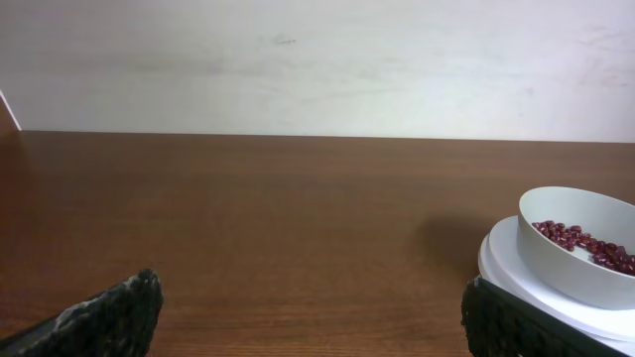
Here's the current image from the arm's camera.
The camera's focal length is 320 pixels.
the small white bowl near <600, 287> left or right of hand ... right
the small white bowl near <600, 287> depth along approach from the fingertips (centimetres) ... 10.1
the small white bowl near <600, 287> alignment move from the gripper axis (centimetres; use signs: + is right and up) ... (20.2, -9.7)
